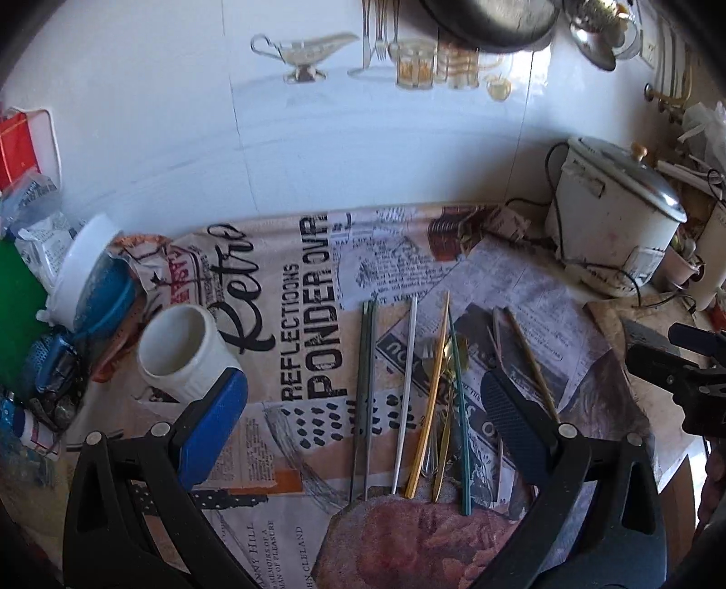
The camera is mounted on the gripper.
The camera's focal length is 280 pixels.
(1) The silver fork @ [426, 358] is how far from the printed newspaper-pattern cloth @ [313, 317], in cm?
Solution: The straight-line distance between the printed newspaper-pattern cloth @ [313, 317] and the silver fork @ [426, 358] is 14.2 centimetres.
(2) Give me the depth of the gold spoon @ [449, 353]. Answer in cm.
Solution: In this image, the depth of the gold spoon @ [449, 353] is roughly 29.4 centimetres.
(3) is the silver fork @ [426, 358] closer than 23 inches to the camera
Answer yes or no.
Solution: yes
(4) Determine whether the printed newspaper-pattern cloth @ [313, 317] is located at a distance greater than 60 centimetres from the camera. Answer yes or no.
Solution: no
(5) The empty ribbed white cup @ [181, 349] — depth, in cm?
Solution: In this image, the depth of the empty ribbed white cup @ [181, 349] is roughly 23.2 centimetres.
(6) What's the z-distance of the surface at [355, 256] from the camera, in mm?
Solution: The distance between the lens and the surface at [355, 256] is 411 millimetres.
